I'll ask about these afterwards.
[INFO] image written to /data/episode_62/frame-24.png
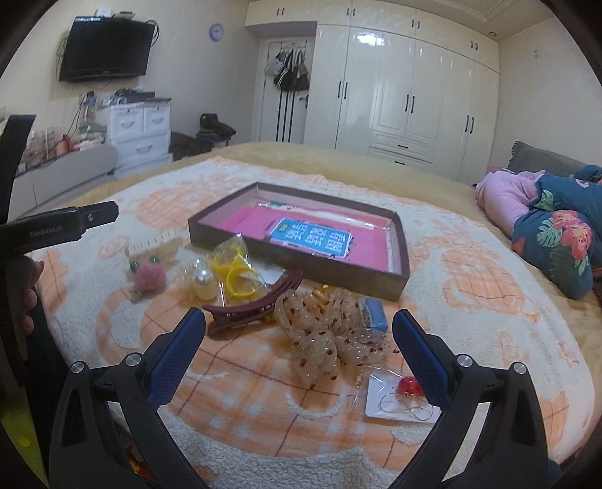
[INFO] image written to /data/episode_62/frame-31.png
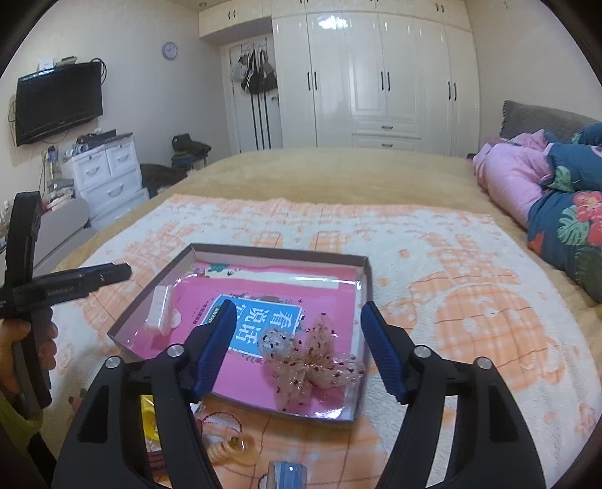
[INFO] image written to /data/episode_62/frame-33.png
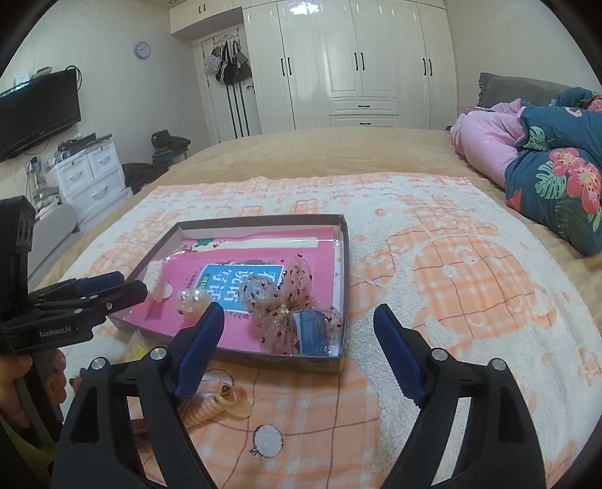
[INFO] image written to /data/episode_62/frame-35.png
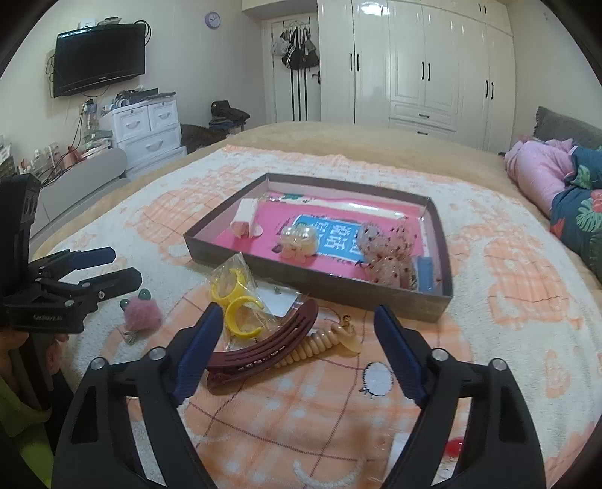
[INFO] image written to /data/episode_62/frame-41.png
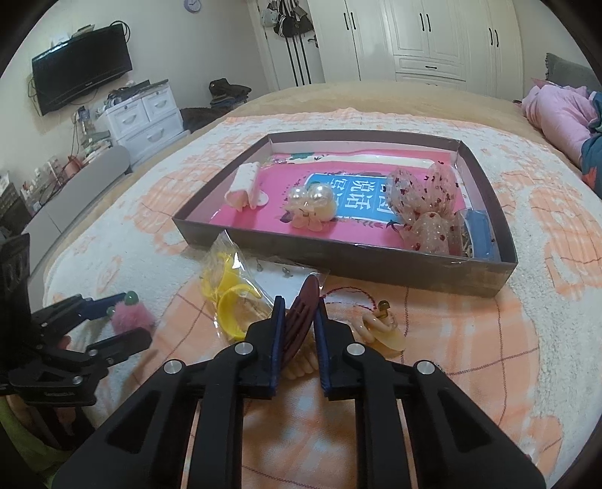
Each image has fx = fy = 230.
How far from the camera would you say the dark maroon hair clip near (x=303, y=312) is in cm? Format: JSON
{"answer_cm": 11.2}
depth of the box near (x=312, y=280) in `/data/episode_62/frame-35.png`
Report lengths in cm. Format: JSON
{"answer_cm": 21.2}
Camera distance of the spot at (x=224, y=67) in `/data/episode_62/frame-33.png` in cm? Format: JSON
{"answer_cm": 230.1}
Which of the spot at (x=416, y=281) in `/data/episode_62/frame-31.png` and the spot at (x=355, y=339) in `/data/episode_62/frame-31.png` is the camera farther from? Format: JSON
{"answer": "spot at (x=416, y=281) in `/data/episode_62/frame-31.png`"}
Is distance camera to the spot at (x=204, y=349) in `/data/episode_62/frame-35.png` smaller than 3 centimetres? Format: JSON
{"answer": false}
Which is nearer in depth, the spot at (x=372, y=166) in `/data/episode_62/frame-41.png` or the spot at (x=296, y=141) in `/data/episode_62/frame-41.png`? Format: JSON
{"answer": "spot at (x=372, y=166) in `/data/episode_62/frame-41.png`"}
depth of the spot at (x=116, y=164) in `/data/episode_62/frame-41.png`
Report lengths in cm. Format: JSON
{"answer_cm": 92.8}
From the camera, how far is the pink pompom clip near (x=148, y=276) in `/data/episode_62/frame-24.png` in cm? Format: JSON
{"answer_cm": 20.2}
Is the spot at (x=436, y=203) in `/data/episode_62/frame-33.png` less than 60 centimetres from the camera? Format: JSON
{"answer": true}
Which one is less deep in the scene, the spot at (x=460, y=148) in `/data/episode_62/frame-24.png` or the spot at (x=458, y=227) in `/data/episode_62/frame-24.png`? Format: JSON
{"answer": "spot at (x=458, y=227) in `/data/episode_62/frame-24.png`"}
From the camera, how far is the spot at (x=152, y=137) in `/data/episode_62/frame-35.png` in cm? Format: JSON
{"answer_cm": 119.3}
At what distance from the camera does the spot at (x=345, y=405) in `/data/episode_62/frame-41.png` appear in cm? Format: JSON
{"answer_cm": 10.2}
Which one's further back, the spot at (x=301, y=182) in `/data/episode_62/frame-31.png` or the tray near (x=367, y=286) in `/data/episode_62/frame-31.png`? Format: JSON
{"answer": "spot at (x=301, y=182) in `/data/episode_62/frame-31.png`"}
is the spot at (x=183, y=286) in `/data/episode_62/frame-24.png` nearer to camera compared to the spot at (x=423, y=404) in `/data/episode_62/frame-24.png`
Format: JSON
{"answer": false}
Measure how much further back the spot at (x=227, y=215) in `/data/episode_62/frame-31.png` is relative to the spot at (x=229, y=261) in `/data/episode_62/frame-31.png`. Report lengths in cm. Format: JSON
{"answer_cm": 18.0}
